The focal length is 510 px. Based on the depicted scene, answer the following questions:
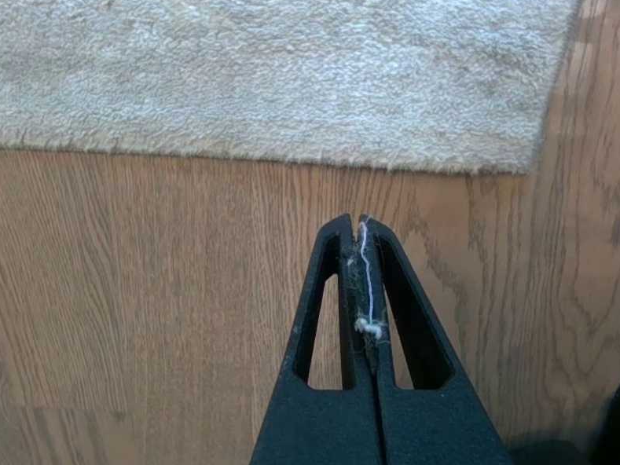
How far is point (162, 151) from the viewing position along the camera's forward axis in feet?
1.393

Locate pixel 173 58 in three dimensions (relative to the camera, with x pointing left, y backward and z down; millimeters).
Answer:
(105, -399, -133)

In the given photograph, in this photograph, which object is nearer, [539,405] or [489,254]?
[489,254]

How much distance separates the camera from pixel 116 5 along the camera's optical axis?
387 millimetres

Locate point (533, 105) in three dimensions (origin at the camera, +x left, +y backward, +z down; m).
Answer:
(-0.173, -0.398, -0.097)

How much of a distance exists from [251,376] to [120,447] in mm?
184

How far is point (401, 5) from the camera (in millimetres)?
380

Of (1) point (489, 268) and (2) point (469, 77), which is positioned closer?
(2) point (469, 77)

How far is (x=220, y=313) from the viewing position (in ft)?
1.604

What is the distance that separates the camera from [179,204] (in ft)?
1.480

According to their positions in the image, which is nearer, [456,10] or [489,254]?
[456,10]

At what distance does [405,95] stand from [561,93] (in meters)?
0.129

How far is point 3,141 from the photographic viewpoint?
0.429 meters

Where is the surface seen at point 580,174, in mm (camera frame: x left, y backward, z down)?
(-228, -432, -48)

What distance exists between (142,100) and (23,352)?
300mm

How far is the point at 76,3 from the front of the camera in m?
0.387

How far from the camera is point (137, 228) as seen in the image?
46.0 centimetres

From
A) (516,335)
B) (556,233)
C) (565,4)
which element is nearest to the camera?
(565,4)

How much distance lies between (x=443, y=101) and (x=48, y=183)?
0.340 m

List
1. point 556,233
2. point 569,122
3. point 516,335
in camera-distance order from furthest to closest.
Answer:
point 516,335, point 556,233, point 569,122

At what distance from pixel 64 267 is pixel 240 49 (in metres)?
0.261

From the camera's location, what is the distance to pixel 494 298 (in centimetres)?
47.7

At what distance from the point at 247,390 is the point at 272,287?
0.404 ft
